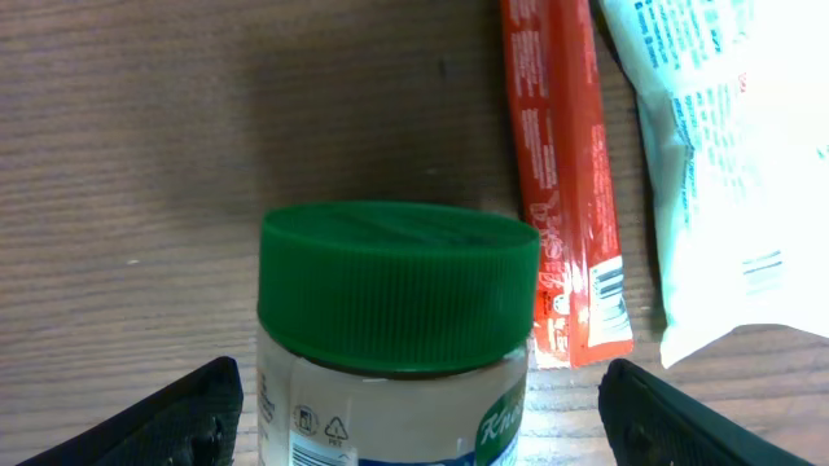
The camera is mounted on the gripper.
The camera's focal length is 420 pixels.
If I flick the barcode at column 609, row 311 sideways toward whichever left-or-right border of the image is farthest, does it go left or right? -> Left
The red stick packet at column 583, row 334 should sit in the middle of the final image. Trimming is not allowed, only adding canvas: which side, left or right? -> Right
Is the red stick packet at column 583, row 334 closer to the image's right edge than to its left edge? -> Yes
If you cut the photo in half but wanted to keep the barcode, which half would you keep, left or right? -> Right
